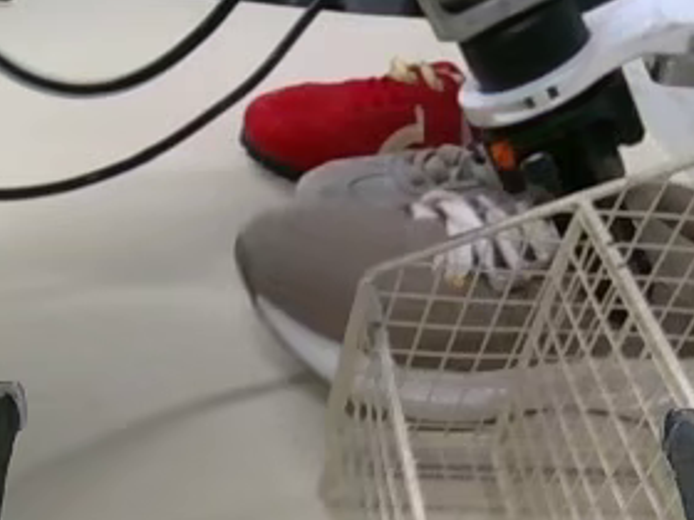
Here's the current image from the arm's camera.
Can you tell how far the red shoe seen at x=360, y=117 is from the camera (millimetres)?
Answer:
525 millimetres
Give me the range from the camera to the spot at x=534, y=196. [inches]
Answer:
16.4 inches
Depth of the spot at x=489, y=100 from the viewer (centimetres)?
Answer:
39.7 centimetres
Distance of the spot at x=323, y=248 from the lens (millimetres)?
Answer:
379 millimetres
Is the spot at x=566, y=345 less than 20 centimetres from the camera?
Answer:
no
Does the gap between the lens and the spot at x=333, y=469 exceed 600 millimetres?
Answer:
no
